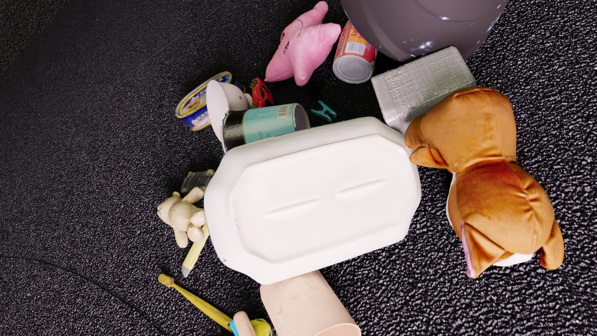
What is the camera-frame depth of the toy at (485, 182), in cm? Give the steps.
Edges: (471, 87), (546, 268)
True span across the view ≈ 20.7 cm
Span in pixels = √((546 − 471)² + (268 − 87)²) = 196 px
Focal length ≈ 430 px
Distance = focal length × true span / span in pixels = 430 × 20.7 / 196 = 45.4 cm
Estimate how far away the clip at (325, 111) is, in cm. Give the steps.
Edges: (318, 101), (336, 117)
True span across the view ≈ 4.0 cm
Span in pixels = √((336 − 318)² + (117 − 101)²) = 24 px
Distance = focal length × true span / span in pixels = 430 × 4.0 / 24 = 71.7 cm
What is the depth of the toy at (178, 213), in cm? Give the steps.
Edges: (179, 193), (179, 246)
True span across the view ≈ 8.8 cm
Span in pixels = 246 − 193 = 53 px
Distance = focal length × true span / span in pixels = 430 × 8.8 / 53 = 71.4 cm
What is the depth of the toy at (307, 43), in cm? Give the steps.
Edges: (325, 1), (271, 82)
True span across the view ≈ 17.7 cm
Span in pixels = √((325 − 271)² + (82 − 1)²) = 97 px
Distance = focal length × true span / span in pixels = 430 × 17.7 / 97 = 78.5 cm
